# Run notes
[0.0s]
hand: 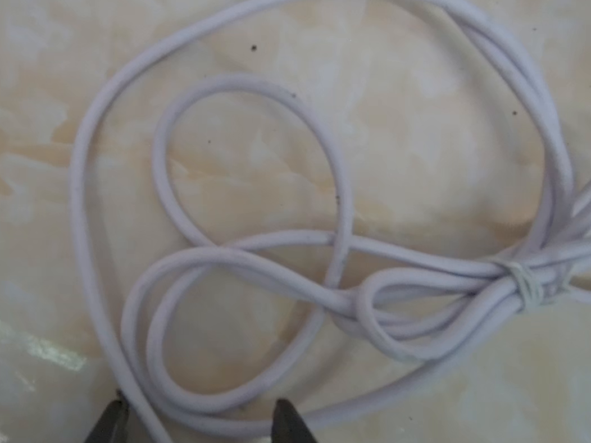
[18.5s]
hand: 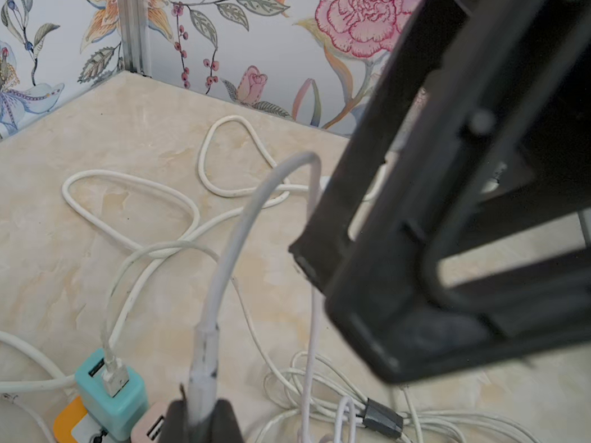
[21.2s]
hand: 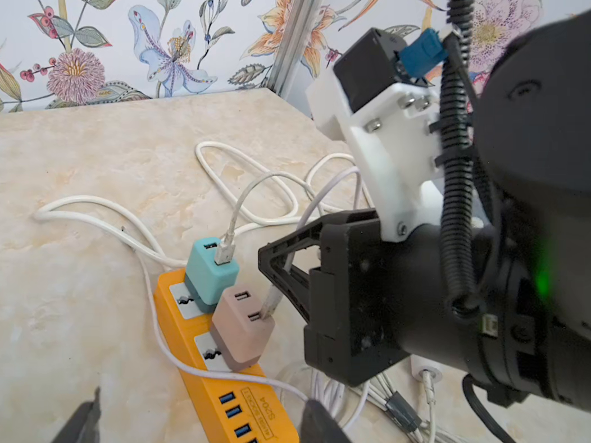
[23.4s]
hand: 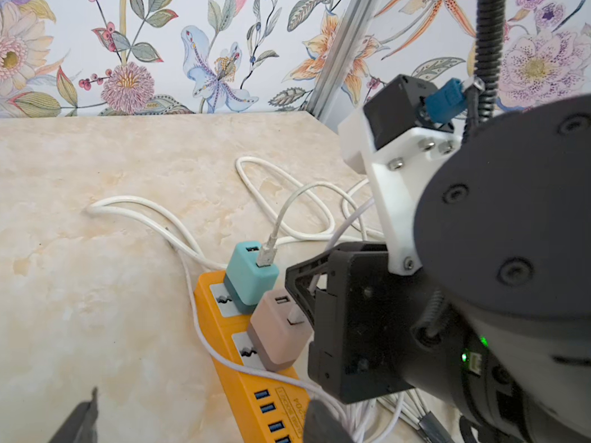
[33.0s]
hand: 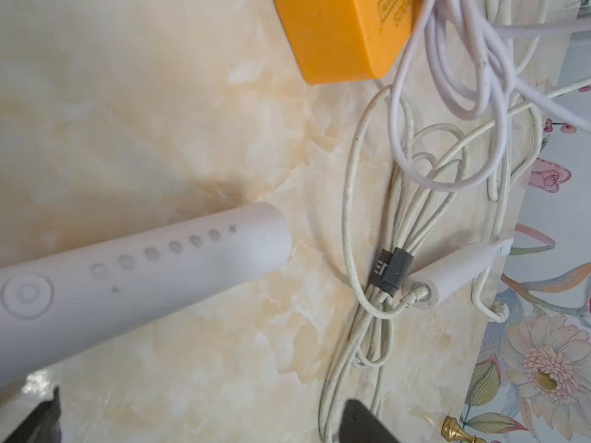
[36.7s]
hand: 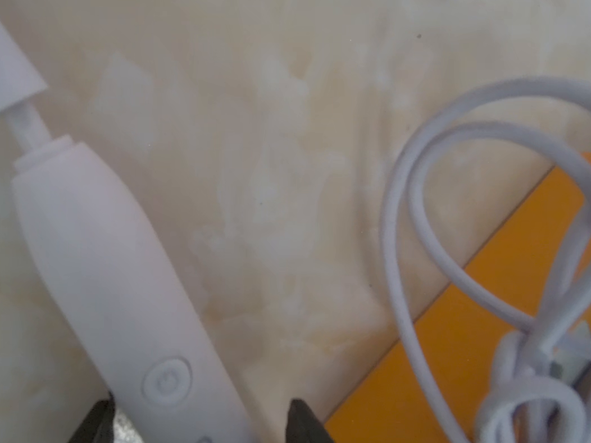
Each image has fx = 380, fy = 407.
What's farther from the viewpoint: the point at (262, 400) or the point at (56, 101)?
The point at (262, 400).
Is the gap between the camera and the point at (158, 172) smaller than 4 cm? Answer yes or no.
no
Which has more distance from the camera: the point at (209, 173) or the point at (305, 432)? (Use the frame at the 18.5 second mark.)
It's the point at (209, 173).
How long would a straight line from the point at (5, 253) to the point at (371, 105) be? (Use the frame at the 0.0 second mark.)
I'd say 11.5 cm.
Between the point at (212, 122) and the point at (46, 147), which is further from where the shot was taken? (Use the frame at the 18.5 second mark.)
I think the point at (212, 122).
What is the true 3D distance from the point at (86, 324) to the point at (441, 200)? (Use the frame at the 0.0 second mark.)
Best guess: 11.4 cm.
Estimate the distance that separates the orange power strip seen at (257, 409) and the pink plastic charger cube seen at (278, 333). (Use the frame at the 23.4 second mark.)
It comes to 4.9 cm.
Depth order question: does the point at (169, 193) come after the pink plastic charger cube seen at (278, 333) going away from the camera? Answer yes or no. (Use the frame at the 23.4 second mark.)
yes
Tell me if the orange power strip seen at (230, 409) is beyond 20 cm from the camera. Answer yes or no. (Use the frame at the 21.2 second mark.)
yes
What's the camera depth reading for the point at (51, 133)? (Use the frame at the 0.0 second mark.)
The camera is 8.9 cm from the point at (51, 133).
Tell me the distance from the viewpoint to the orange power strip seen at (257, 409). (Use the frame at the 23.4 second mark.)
Somewhere near 26.2 cm.
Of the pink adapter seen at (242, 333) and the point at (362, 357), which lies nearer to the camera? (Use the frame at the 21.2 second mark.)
It looks like the point at (362, 357) is nearer.
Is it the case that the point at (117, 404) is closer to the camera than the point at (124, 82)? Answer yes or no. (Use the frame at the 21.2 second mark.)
yes
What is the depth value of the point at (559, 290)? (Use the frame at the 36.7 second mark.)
Maybe 10.8 cm.
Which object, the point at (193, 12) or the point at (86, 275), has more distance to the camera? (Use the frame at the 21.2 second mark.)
The point at (193, 12), it's more distant.
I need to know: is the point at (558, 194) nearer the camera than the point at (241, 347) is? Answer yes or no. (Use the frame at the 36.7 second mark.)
no
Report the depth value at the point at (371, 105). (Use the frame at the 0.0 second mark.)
Around 13.0 cm.
